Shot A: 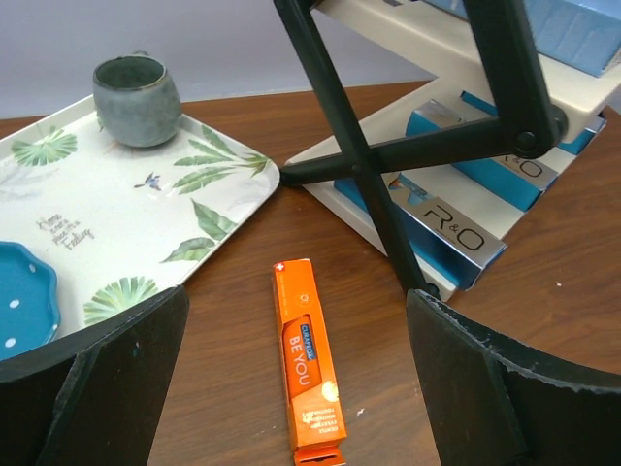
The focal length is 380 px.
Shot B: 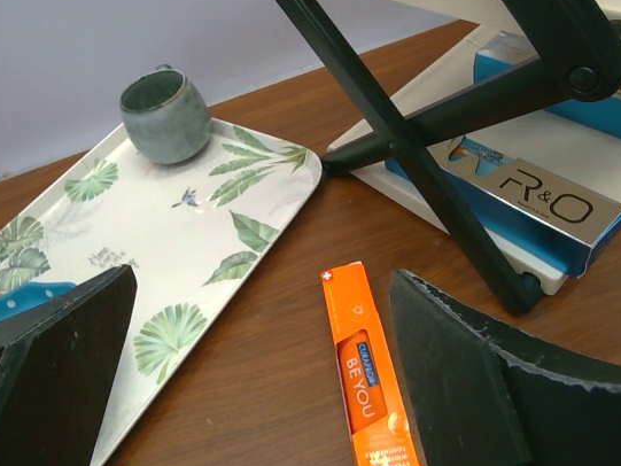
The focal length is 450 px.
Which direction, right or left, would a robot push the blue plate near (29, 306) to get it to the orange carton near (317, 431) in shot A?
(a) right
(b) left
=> a
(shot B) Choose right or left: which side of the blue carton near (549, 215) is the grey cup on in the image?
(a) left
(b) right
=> a
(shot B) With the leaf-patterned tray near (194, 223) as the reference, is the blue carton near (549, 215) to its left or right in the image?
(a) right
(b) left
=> a
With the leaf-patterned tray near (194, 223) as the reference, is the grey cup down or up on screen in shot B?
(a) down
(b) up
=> b
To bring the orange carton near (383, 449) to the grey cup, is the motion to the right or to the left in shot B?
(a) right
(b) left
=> b
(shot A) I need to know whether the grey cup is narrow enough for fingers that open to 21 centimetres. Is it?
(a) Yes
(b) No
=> a
